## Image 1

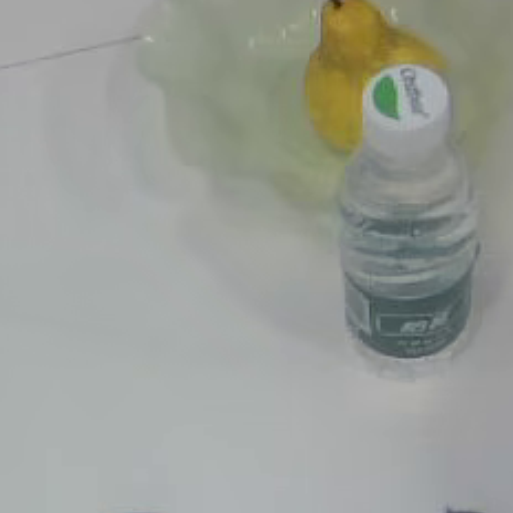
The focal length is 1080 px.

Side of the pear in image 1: right.
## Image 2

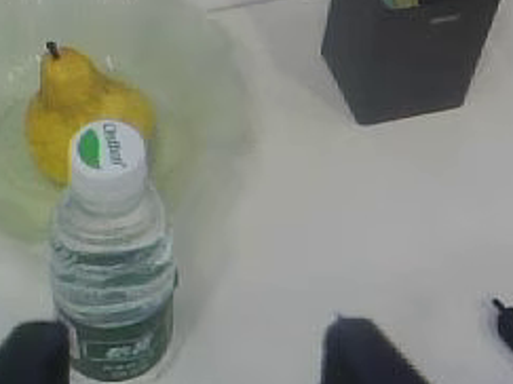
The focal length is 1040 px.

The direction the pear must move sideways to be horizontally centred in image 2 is right.
